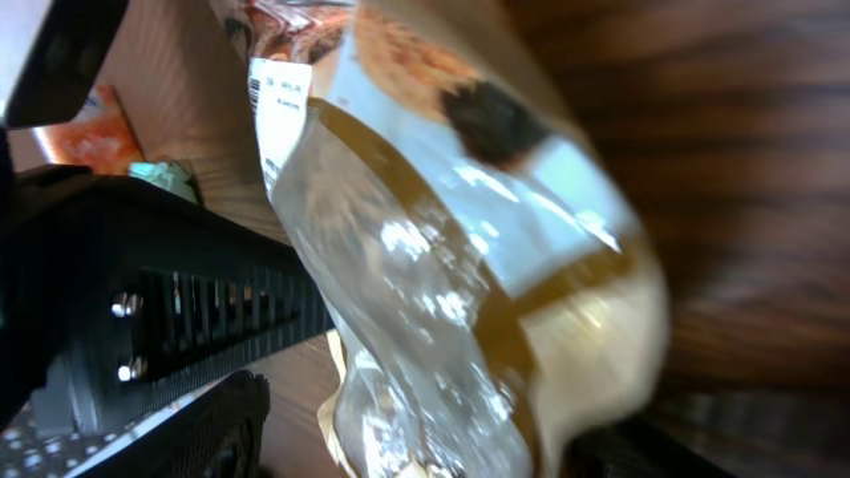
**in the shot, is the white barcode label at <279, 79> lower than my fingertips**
no

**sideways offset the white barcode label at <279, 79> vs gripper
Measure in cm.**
left by 3.0 centimetres

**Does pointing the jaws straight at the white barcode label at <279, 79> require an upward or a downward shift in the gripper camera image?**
up

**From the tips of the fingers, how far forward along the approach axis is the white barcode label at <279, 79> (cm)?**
2.6 centimetres

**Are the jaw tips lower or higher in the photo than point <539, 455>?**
higher

